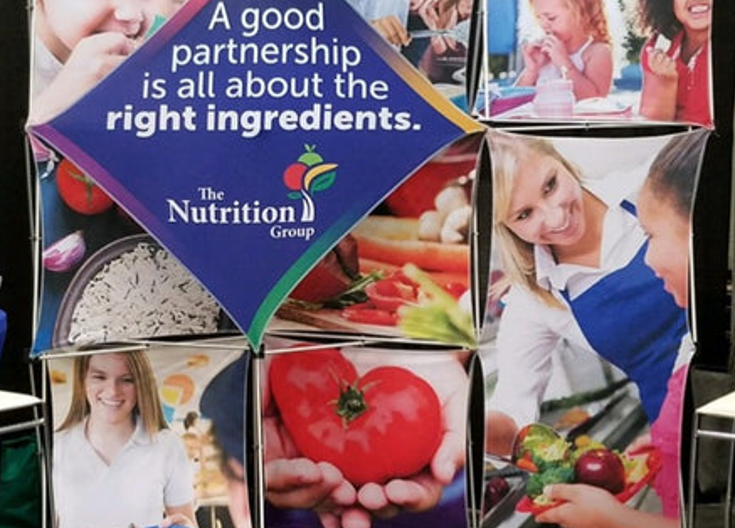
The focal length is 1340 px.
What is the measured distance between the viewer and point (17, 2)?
4541 mm

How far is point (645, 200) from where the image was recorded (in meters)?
4.06

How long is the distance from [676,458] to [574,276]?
647 mm

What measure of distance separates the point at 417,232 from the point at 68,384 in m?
1.16

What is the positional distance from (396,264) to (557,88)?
725mm

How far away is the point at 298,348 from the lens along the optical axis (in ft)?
13.7

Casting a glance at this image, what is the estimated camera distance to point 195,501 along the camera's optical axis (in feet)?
13.6

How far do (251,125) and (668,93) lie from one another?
124 cm

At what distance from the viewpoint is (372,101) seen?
3991 mm

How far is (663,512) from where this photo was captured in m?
4.15

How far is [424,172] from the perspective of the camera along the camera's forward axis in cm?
415

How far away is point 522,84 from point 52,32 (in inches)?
54.5

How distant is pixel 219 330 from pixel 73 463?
1.99 feet

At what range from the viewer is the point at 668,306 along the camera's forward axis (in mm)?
4090

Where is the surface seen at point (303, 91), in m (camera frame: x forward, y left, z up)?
(3.98, 0.19, 0.51)

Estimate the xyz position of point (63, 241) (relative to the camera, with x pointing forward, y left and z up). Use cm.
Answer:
(398, 90, 7)

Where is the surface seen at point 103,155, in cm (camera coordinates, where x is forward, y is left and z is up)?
(388, 76, 31)

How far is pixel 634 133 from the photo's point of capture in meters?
4.42
